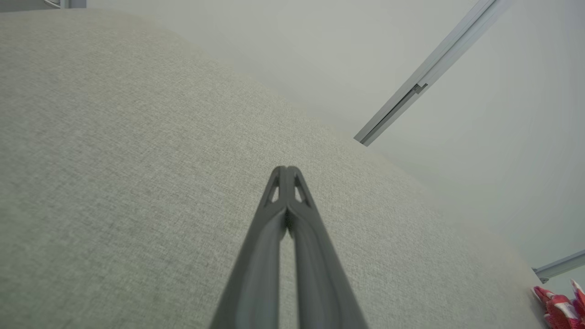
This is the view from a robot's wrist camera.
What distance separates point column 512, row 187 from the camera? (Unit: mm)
Approx. 772 millimetres

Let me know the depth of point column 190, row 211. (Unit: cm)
Approx. 16.6 centimetres

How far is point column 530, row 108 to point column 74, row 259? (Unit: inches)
Approx. 38.9 inches

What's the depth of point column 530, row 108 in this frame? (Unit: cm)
Approx. 62.9 centimetres

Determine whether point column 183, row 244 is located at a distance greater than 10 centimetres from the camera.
Yes

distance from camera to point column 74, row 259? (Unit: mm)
Approx. 116 millimetres

